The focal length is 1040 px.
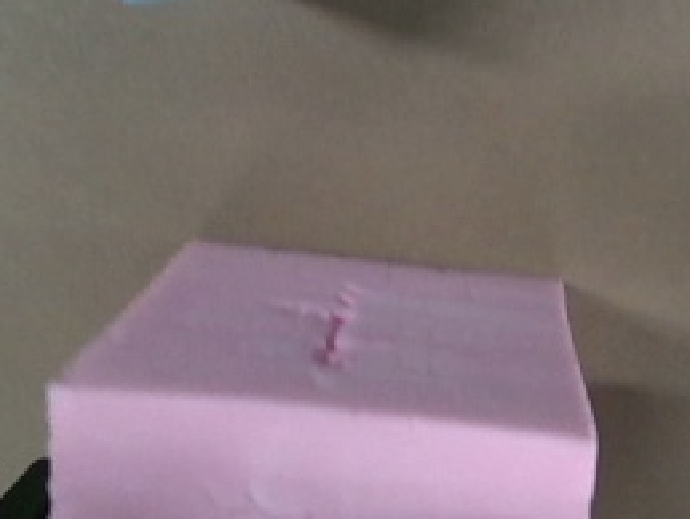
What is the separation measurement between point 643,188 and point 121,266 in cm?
8.8

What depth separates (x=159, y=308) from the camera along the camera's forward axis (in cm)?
14.6

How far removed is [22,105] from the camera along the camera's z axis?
0.18m

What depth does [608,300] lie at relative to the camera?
0.560 ft

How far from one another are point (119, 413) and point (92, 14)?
0.08 metres

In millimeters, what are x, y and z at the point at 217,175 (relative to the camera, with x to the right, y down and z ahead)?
(-21, -14, 175)

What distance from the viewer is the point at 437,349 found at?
0.450ft

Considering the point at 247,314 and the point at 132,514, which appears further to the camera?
the point at 247,314

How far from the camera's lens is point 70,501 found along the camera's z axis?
123 millimetres

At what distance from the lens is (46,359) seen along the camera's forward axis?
0.19m

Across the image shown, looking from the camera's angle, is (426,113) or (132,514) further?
(426,113)

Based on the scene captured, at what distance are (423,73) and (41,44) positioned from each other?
0.06 meters

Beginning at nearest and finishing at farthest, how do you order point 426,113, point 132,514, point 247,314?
point 132,514 → point 247,314 → point 426,113

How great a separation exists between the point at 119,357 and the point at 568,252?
0.08m

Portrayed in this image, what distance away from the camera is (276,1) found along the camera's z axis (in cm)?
16.4

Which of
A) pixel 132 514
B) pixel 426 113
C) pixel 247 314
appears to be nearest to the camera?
pixel 132 514

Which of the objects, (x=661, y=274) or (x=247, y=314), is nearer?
(x=247, y=314)

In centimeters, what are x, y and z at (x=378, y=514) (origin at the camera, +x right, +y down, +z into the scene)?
(0.4, 2.8, 11.8)

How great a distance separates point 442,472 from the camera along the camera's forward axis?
11.6 centimetres

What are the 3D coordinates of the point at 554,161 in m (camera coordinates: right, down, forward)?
(0.034, -0.016, 0.165)

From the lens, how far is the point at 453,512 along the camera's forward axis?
0.12 meters
